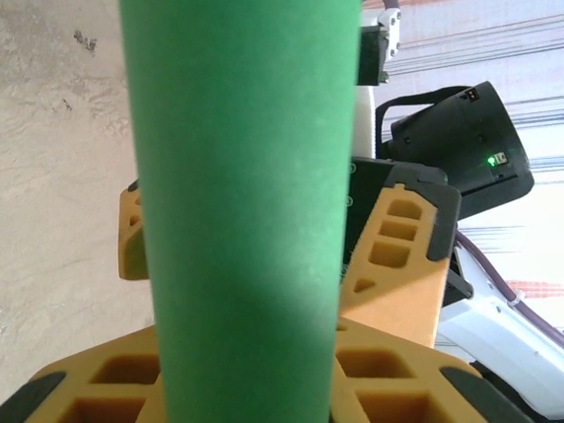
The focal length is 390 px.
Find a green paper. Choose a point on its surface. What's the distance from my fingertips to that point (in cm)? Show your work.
Where the fingertips would meet: pixel (247, 324), depth ≈ 9.4 cm
Green paper: pixel (241, 37), depth ≈ 3.8 cm
Ahead = object depth - fingertip depth = 3.8 - 9.4 = -5.6 cm
Right of the fingertips ≈ -0.1 cm
Down from the fingertips ≈ -4.9 cm
Total distance = √(ahead² + right² + down²) = √((-5.6)² + (-0.1)² + (-4.9)²) = 7.4 cm
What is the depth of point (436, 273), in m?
0.107
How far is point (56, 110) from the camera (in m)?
0.334
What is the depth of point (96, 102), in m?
0.382
